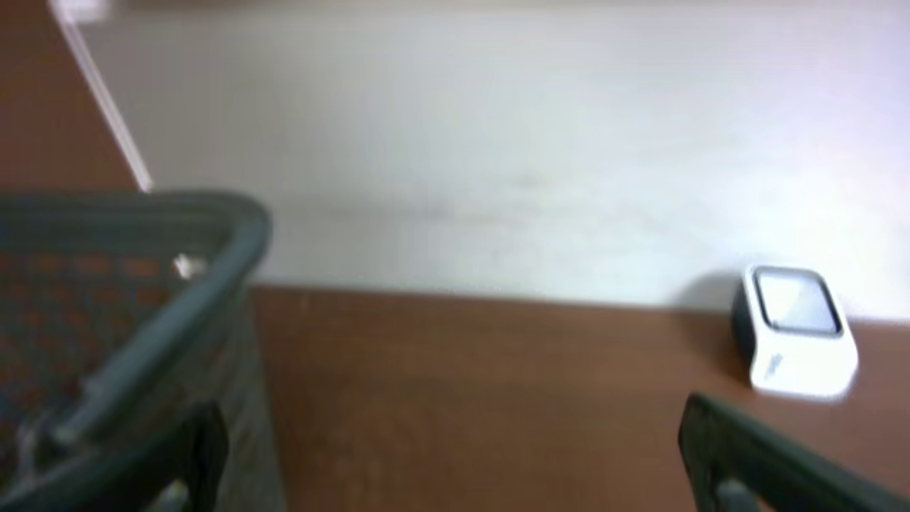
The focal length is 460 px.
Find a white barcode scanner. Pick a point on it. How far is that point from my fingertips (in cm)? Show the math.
Where the fingertips would meet: at (452, 420), depth ~ 9.5 cm
White barcode scanner: at (791, 329), depth ~ 47.3 cm
Forward = object depth - fingertip depth = 47.3 - 9.5 = 37.8 cm
Right of the fingertips ~ 34.7 cm
Down from the fingertips ~ 4.1 cm
Straight-line distance = sqrt(forward**2 + right**2 + down**2) = sqrt(37.8**2 + 34.7**2 + 4.1**2) = 51.5 cm
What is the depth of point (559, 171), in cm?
53.9
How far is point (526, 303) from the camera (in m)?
0.627
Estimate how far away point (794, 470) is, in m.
0.066
